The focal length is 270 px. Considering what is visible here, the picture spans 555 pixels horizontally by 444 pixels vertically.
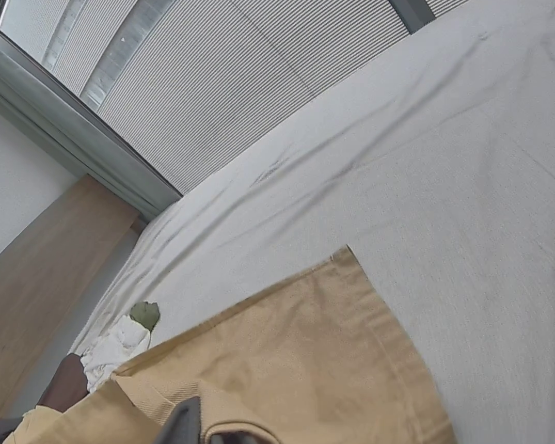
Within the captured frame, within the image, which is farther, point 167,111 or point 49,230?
point 167,111

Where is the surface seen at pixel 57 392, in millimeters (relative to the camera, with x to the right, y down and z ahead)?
(-511, 407, 414)

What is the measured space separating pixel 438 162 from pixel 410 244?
13.1cm

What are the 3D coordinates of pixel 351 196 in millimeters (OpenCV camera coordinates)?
(108, -38, 401)

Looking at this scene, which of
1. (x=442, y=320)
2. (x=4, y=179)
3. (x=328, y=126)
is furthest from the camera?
(x=4, y=179)

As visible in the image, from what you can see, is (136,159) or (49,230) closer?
(49,230)

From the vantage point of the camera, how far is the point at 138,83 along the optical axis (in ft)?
3.64

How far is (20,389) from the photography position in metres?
0.53

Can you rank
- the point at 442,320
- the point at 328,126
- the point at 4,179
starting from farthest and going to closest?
the point at 4,179, the point at 328,126, the point at 442,320

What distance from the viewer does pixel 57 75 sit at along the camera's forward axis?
3.446 feet

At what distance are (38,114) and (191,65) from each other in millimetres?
822

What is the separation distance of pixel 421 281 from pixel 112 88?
1.47m

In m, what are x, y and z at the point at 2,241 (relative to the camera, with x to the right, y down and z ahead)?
(-1.155, 0.039, 0.755)

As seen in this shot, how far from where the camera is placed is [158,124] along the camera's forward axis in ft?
4.00

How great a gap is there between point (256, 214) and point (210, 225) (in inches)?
6.86

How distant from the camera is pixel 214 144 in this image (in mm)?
1263

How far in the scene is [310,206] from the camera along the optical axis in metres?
0.45

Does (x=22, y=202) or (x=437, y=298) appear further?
(x=22, y=202)

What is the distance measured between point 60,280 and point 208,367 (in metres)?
1.01

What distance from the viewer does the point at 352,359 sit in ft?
0.71

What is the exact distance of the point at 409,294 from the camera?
0.771ft

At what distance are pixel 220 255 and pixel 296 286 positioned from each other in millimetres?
247

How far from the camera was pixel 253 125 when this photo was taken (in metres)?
1.21
